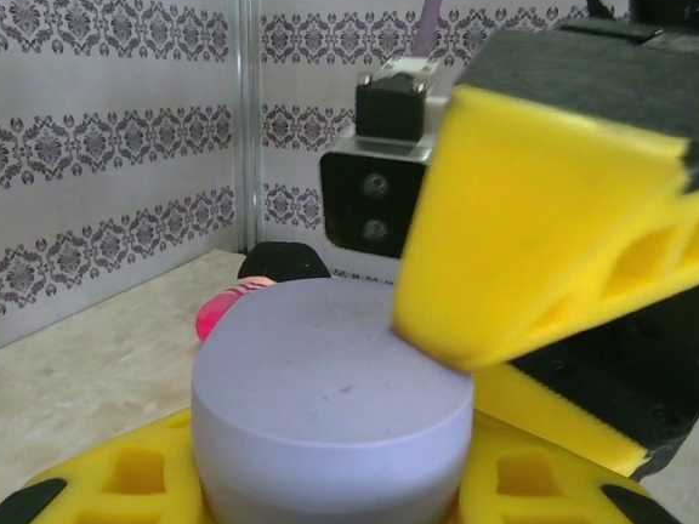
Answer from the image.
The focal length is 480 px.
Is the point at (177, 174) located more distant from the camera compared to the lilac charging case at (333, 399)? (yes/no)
yes

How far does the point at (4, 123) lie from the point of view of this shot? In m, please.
0.463

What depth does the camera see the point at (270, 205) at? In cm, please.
84.4

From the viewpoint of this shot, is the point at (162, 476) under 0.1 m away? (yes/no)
yes

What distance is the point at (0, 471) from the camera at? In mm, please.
346

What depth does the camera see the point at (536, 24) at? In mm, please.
593

